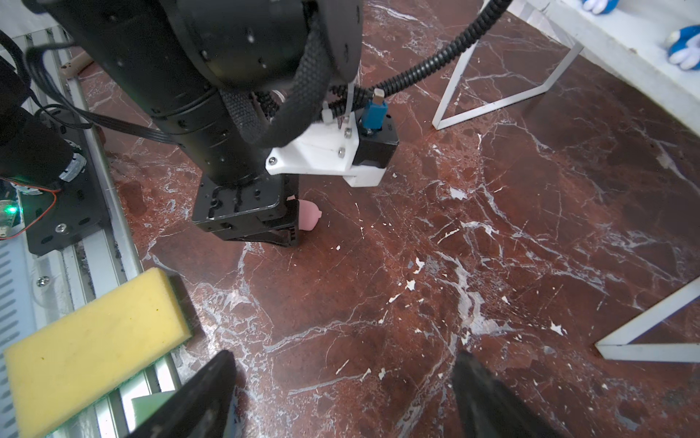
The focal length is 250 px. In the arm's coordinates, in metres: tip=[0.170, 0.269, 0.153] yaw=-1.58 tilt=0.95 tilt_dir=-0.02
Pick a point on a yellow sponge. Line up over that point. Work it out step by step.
Yellow sponge: pixel (74, 361)
Going straight down, the gripper lands at: (337, 360)
Offset right in the picture ≈ -0.210 m
Offset up in the picture ≈ 0.002 m
Picture right, in the arm's axes = (cos(yaw), sin(yaw)) = (cos(-1.58), sin(-1.58)) = (-0.009, -1.000)
Picture up, in the arm's axes = (-sin(yaw), cos(yaw)) = (1.000, -0.009)
Move = offset right × picture right + offset up × picture up = -0.210 × (-0.009, -1.000) + 0.002 × (1.000, -0.009) = (0.004, 0.210) m
Target = tip + move = (0.170, 0.269) + (0.004, 0.210) = (0.174, 0.479) m
Distance to move = √(0.004² + 0.210²) = 0.210 m
Lined up before the move (within 0.02 m)? 0.210 ≥ 0.02, so no
